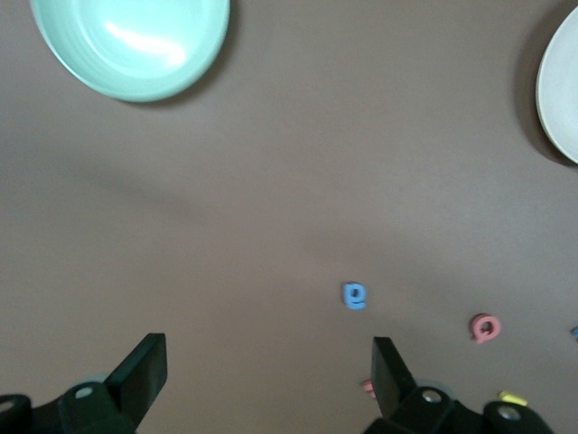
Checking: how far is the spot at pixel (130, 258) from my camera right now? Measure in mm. 425mm
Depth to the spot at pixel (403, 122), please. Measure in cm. 40.0cm
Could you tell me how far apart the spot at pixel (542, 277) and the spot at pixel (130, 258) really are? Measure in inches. 20.1in
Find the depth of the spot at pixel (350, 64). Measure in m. 0.388m
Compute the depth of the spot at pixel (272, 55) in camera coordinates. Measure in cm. 38.6cm
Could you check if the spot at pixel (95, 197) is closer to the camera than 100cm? yes
